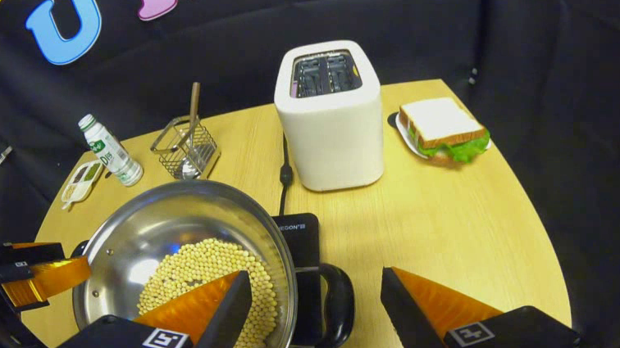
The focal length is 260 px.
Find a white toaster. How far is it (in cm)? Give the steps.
Location: (327, 88)
Edge pixels: (281, 122), (381, 108)
Size in pixels = √((381 − 281)² + (122 − 108)²) = 101 px
True size ≈ 11.3 cm
Distance = focal length × true size / size in pixels = 260 × 11.3 / 101 = 29.1 cm
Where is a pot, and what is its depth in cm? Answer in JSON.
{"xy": [181, 213], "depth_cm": 26.1}
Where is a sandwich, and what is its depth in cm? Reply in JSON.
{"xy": [447, 133], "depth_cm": 34.2}
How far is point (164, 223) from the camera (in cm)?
26.2
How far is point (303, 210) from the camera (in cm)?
36.9
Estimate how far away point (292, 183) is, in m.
0.414
